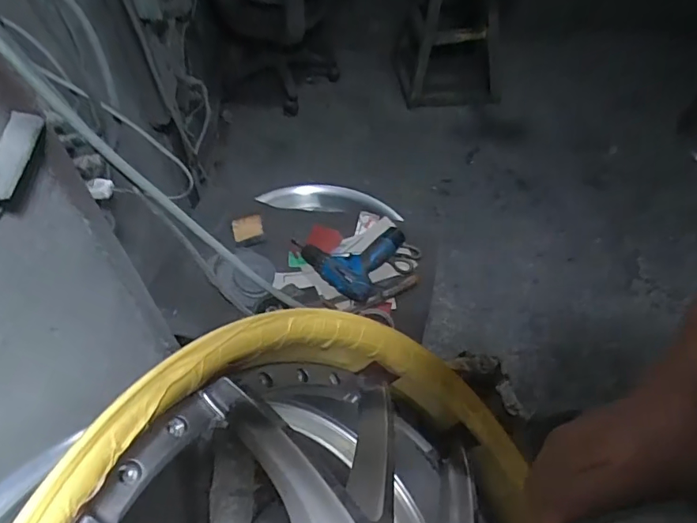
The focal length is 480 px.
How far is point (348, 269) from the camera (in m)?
1.014
